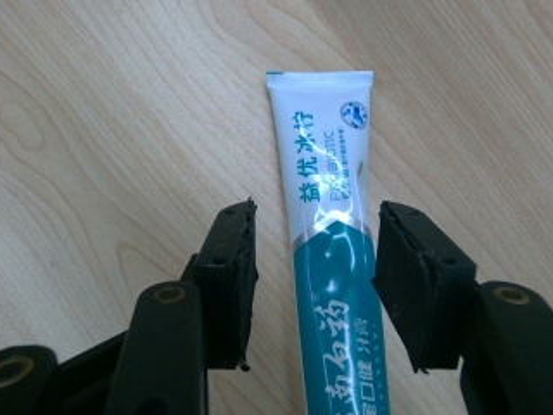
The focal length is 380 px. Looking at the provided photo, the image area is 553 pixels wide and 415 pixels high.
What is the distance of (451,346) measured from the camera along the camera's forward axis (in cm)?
7.0

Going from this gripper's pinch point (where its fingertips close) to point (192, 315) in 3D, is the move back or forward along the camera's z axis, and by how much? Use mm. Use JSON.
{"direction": "back", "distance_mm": 49}

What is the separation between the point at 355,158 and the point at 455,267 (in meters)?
0.088

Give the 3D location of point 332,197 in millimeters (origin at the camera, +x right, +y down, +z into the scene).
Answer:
(22, -4, 146)

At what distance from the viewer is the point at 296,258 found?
5.79 inches

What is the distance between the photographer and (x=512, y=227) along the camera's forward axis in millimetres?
168

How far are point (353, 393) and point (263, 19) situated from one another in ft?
0.524

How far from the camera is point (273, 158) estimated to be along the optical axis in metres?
0.165

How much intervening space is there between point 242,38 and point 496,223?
14.2cm

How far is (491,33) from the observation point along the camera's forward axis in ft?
0.578

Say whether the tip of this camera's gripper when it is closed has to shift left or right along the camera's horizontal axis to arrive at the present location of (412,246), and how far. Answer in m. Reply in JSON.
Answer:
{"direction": "right", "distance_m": 0.017}

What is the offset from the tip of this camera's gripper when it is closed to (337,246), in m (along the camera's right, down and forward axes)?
(0.012, 0.008, 0.031)

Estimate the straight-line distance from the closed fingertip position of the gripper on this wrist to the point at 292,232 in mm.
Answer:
38

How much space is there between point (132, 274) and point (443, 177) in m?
0.142

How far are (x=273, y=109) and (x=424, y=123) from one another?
0.229 feet

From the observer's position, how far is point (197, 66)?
0.167 m

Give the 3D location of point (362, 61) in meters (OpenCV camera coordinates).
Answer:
(0.039, -0.067, 0.171)

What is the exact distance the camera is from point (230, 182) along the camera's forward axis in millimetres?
163

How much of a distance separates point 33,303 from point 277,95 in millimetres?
131

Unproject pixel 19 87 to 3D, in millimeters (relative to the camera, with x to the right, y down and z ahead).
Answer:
(-109, -51, 161)

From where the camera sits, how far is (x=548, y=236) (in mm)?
169

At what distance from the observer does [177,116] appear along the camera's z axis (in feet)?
0.538
